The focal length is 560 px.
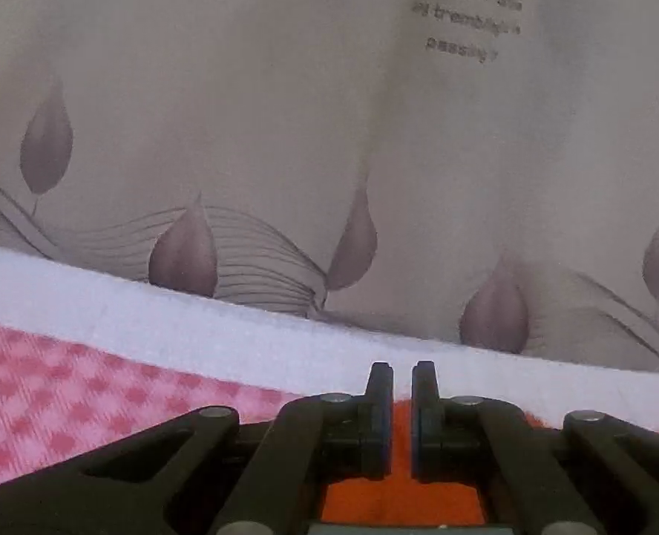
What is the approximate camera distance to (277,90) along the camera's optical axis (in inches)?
14.24

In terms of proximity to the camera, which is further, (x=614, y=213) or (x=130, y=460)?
(x=614, y=213)

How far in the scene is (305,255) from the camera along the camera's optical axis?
16.11 inches

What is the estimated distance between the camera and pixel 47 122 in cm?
38.6

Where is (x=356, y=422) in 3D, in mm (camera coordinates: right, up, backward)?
(5, -30, -104)

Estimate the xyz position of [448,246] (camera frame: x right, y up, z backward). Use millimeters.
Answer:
(85, 15, -391)

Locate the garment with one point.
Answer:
(401, 499)

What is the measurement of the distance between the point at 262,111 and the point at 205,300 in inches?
5.75

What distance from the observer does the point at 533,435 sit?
0.086m

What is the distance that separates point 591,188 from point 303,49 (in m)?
0.226

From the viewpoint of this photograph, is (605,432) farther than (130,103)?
No

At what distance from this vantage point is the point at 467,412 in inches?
4.06

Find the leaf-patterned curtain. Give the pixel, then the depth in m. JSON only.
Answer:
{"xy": [342, 81], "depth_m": 0.354}

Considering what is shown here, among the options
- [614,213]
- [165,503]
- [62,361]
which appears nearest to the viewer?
[165,503]

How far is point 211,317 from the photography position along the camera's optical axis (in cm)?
39.8

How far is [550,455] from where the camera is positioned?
0.078 m

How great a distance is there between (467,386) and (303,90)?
23.1 cm

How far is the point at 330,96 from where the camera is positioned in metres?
0.359

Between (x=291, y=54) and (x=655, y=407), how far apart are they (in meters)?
0.371
